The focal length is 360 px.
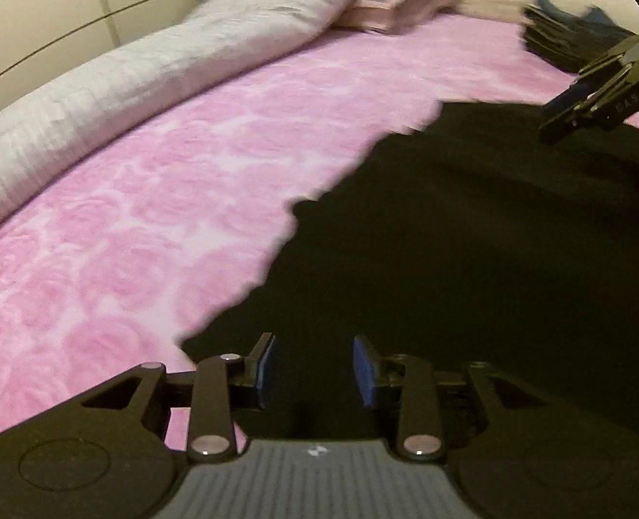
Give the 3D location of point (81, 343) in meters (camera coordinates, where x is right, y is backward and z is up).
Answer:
(-0.219, -0.276, -0.078)

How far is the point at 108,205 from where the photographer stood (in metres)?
0.428

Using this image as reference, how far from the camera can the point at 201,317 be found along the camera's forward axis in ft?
0.918

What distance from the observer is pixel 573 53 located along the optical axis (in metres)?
0.538

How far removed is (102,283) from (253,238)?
0.552 feet

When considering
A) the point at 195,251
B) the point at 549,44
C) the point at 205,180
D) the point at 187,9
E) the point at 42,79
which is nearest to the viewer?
the point at 195,251

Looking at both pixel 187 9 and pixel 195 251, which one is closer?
pixel 195 251

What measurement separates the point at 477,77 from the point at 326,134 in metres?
0.340

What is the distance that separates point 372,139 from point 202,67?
41.8cm

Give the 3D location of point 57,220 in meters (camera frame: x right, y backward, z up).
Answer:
(-0.382, -0.428, 0.056)

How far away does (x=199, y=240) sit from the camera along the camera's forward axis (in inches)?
13.78

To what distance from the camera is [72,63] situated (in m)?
1.388

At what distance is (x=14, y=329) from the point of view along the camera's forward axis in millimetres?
299

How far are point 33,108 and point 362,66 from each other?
698 mm

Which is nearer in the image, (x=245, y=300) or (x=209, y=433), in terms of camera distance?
(x=209, y=433)

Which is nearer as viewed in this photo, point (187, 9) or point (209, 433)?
point (209, 433)

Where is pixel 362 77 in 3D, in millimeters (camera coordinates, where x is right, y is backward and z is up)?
(78, -602, 331)

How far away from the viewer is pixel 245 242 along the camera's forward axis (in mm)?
336

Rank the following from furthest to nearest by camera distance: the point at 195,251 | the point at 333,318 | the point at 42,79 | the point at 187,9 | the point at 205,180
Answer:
the point at 187,9, the point at 42,79, the point at 205,180, the point at 195,251, the point at 333,318

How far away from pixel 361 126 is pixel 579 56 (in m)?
0.566

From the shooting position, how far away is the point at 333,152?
0.427 m

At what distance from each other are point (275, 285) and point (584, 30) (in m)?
0.817

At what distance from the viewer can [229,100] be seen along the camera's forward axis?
1.988ft
